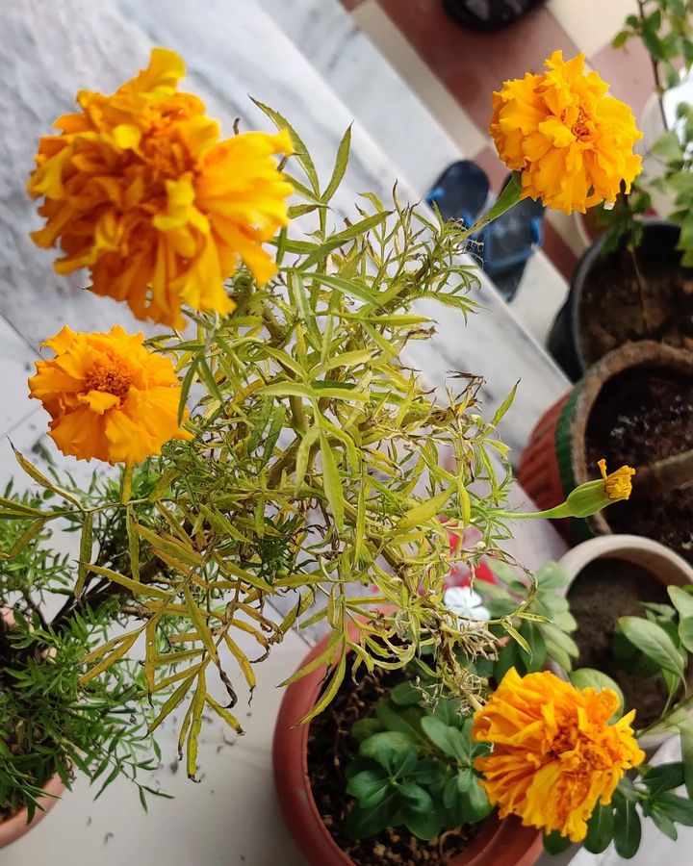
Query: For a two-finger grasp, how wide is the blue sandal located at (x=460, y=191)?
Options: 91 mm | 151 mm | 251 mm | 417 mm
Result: 91 mm
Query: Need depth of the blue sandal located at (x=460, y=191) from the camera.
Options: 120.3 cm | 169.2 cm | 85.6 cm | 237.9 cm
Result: 169.2 cm
